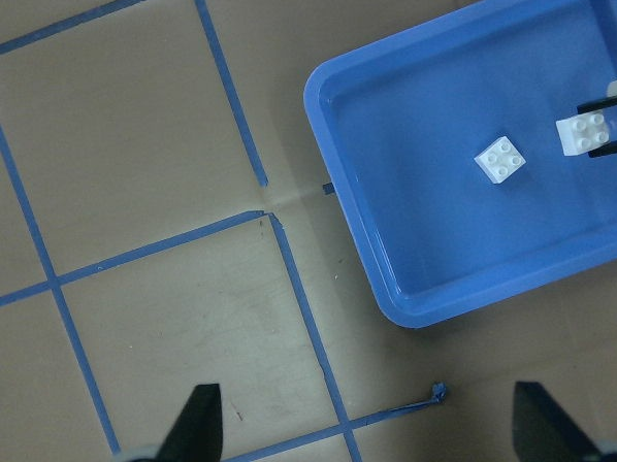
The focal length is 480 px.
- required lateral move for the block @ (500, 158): right
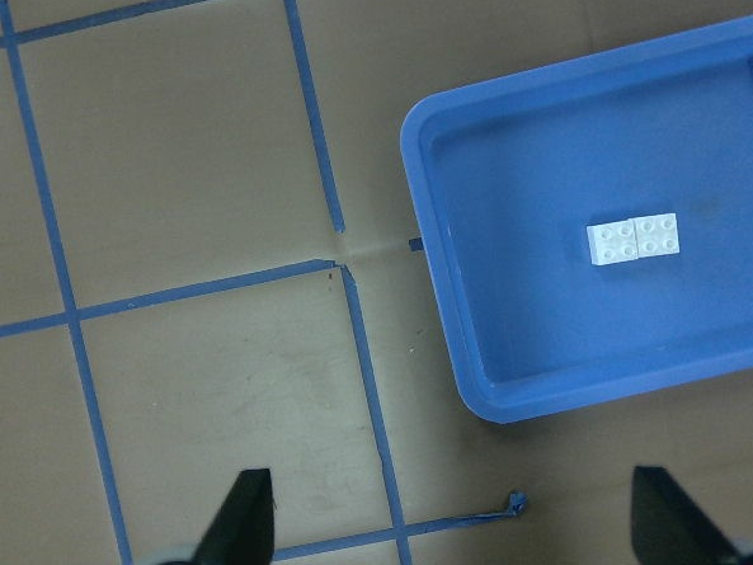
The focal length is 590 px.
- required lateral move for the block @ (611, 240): right
